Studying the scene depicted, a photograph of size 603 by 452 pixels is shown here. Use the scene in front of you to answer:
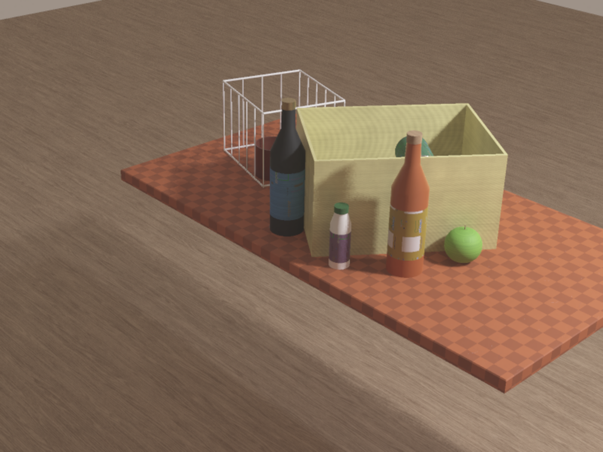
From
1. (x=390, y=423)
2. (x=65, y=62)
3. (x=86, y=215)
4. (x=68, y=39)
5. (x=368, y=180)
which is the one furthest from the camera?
(x=68, y=39)

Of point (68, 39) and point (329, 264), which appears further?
point (68, 39)

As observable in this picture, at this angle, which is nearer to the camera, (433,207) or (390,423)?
(433,207)

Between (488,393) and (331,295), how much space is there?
1131 millimetres

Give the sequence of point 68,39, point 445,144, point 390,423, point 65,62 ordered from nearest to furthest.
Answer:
point 445,144, point 390,423, point 65,62, point 68,39

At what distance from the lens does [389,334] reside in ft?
10.603

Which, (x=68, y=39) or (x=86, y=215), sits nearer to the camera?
(x=86, y=215)

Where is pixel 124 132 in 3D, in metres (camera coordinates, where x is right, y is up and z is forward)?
(-0.833, 0.439, 4.701)

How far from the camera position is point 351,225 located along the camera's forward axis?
2.075m

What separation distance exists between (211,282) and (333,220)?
154.8 cm

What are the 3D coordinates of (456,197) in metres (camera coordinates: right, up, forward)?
(0.322, 0.059, 2.075)

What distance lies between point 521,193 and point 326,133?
209.0cm

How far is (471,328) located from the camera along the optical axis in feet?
6.129

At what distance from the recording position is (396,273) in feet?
6.661

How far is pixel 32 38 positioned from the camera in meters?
5.985

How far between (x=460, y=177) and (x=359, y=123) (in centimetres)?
33.4

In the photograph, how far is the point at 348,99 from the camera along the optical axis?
16.958ft

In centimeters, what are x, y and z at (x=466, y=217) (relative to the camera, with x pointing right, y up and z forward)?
(34.8, 1.8, 210.0)

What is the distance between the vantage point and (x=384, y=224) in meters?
2.084

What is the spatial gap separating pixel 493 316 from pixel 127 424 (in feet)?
4.254

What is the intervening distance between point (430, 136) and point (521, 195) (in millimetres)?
1955

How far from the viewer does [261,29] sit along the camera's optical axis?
6.246m

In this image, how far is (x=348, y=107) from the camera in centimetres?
226.9
